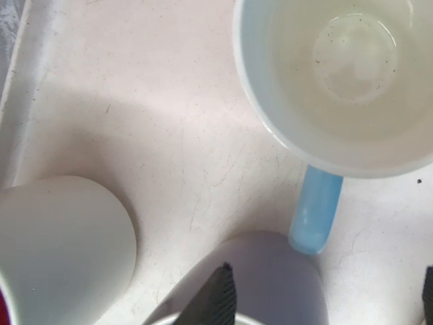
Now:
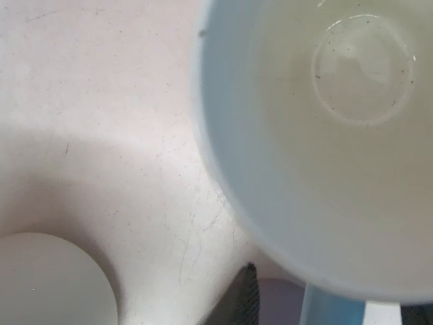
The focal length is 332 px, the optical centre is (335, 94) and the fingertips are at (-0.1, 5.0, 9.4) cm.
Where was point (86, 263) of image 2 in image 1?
[115, 206]
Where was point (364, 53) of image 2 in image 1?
[356, 45]
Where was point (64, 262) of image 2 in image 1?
[96, 203]
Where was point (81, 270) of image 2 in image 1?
[109, 211]
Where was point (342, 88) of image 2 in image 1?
[337, 72]
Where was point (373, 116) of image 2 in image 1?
[360, 97]
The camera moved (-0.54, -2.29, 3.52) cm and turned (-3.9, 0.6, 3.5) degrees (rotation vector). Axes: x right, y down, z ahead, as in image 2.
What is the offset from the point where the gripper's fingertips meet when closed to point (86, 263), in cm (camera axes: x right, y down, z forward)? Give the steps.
Same point in image 1: (115, 206)
Lens distortion: small
Without the rotation = (115, 206) rotated by (3.9, -0.6, -3.5) degrees = (121, 195)
Parallax in y = 195 − 263 = -68 px
Pixels from centre = 195 − 94 = 101 px
Depth = (focal length × move down − pixels from centre × move ahead) ÷ parallax = (332 × (-2.29) − 101 × 3.52) ÷ (-68) = (-760.28 − 355.52) ÷ (-68) = -1115.8 ÷ (-68) = 16.4 cm
Right of the camera ≈ -12.3 cm
Down from the camera ≈ 7.9 cm
From the fingertips = (right, down, depth) − fingertips = (-12.3, 7.9, 16.4) − (-0.1, 5.0, 9.4) = (-12.2, 2.9, 7.0) cm
Between the fingers? no
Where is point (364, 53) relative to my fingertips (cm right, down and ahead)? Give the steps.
Same point in image 1: (356, 45)
Lens distortion: small
Without the rotation = (356, 45) rotated by (3.9, -0.6, -3.5) degrees = (349, 21)
Parallax in y = 21 − 53 = -32 px
Pixels from centre = 21 − 94 = -73 px
Depth = (focal length × move down − pixels from centre × move ahead) ÷ parallax = (332 × (-2.29) − (-73) × 3.52) ÷ (-32) = (-760.28 − (-256.96)) ÷ (-32) = -503.32 ÷ (-32) = 15.7 cm
Right of the camera = (x − centre x) × depth ÷ focal length = (364 − 335) × 15.7 ÷ 332 = 1.4 cm
Down from the camera = (y − centre y) × depth ÷ focal length = (53 − 94) × 15.7 ÷ 332 = -1.9 cm
From the fingertips = (right, down, depth) − fingertips = (1.4, -1.9, 15.7) − (-0.1, 5.0, 9.4) = (1.5, -6.9, 6.3) cm
Between the fingers? no
